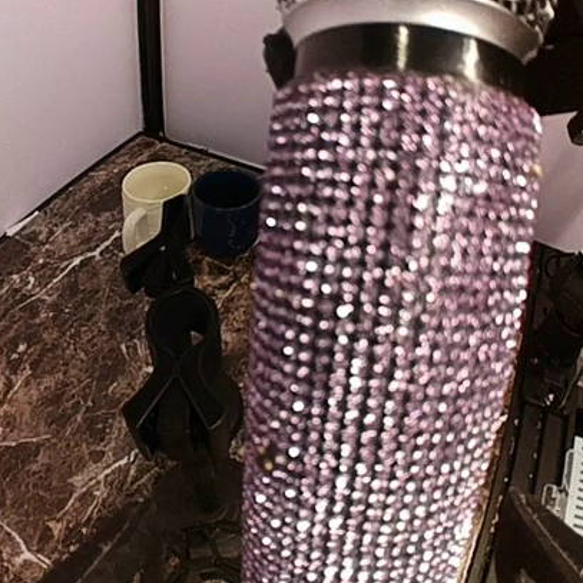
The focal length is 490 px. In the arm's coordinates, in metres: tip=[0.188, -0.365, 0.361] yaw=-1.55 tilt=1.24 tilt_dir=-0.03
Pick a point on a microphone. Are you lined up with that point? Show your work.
Microphone: at (398, 206)
Where the gripper would land if lowered vertically: (330, 527)
Error right in the image ≈ 0.000 m
Error up in the image ≈ 0.020 m
Image right, in the arm's axes = (cos(yaw), sin(yaw)) = (cos(-1.55), sin(-1.55)) = (0.021, -1.000)
Image up, in the arm's axes = (-sin(yaw), cos(yaw)) = (1.000, 0.021)
Move = error right × image right + error up × image up = 0.000 × (0.021, -1.000) + 0.020 × (1.000, 0.021) = (0.020, 0.000) m
Target = tip + move = (0.188, -0.365) + (0.020, 0.000) = (0.208, -0.365) m
Distance to move = √(0.020² + 0.000²) = 0.02000 m
Lined up (within 0.02 m)? 0.02000 ≥ 0.02, so no
